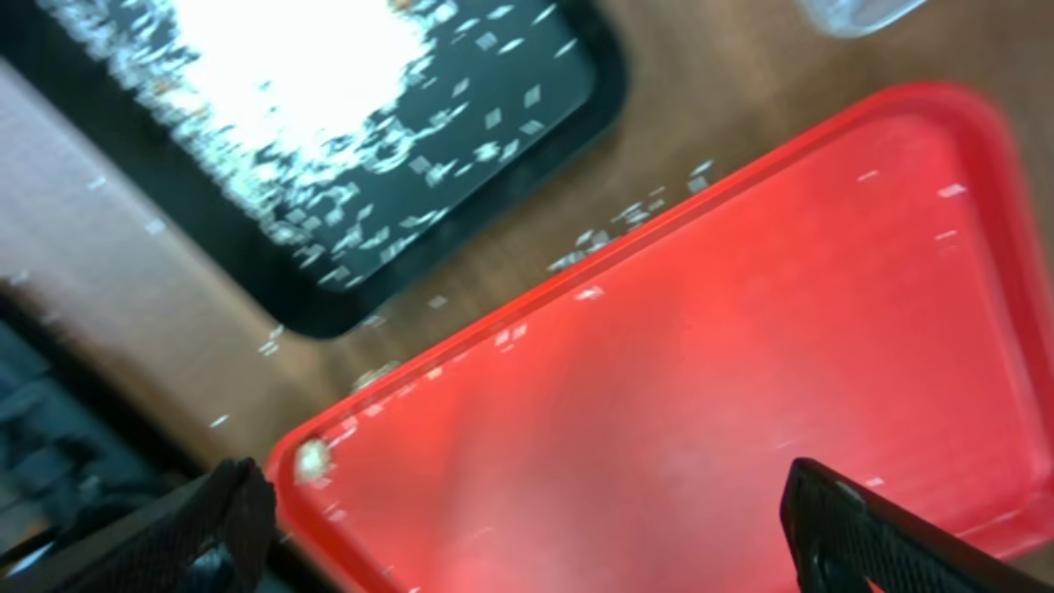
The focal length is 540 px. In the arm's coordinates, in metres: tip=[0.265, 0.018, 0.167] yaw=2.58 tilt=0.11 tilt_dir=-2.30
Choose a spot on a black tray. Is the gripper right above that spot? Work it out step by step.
Black tray: at (320, 294)
Going straight down, the gripper lands at: (519, 244)
Error right in the image ≈ -0.099 m
Error up in the image ≈ -0.025 m
Image right, in the arm's axes = (cos(yaw), sin(yaw)) = (cos(2.58), sin(2.58)) = (-0.846, 0.533)
Image up, in the arm's axes = (-sin(yaw), cos(yaw)) = (-0.533, -0.846)
Move = error right * image right + error up * image up = -0.099 * (-0.846, 0.533) + (-0.025) * (-0.533, -0.846) = (0.097, -0.032) m
Goal = tip + move = (0.265, 0.018) + (0.097, -0.032) = (0.362, -0.014) m
Distance to move = sqrt(0.097^2 + (-0.032)^2) = 0.102 m
Lined up (within 0.02 m)? 0.102 >= 0.02, so no
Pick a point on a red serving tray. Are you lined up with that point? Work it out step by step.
Red serving tray: at (811, 322)
Going straight down, the gripper lands at: (519, 244)
Error right in the image ≈ 0.152 m
Error up in the image ≈ -0.040 m
Image right, in the arm's axes = (cos(yaw), sin(yaw)) = (cos(2.58), sin(2.58)) = (-0.846, 0.533)
Image up, in the arm's axes = (-sin(yaw), cos(yaw)) = (-0.533, -0.846)
Move = error right * image right + error up * image up = 0.152 * (-0.846, 0.533) + (-0.040) * (-0.533, -0.846) = (-0.107, 0.115) m
Goal = tip + move = (0.265, 0.018) + (-0.107, 0.115) = (0.158, 0.133) m
Distance to move = sqrt((-0.107)^2 + 0.115^2) = 0.157 m
Lined up (within 0.02 m)? 0.157 >= 0.02, so no
